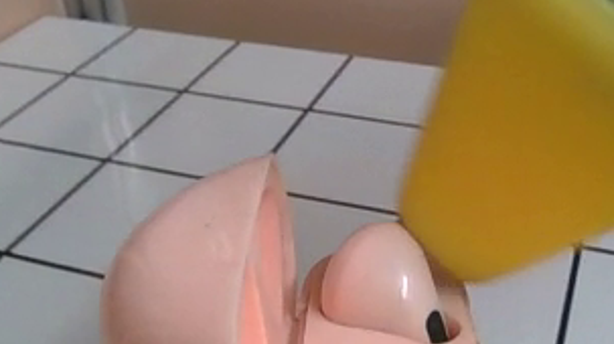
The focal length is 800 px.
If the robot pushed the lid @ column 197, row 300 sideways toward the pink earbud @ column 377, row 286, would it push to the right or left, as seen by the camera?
Right
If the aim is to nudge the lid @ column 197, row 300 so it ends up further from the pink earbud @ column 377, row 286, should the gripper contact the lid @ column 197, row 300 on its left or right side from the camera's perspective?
Right
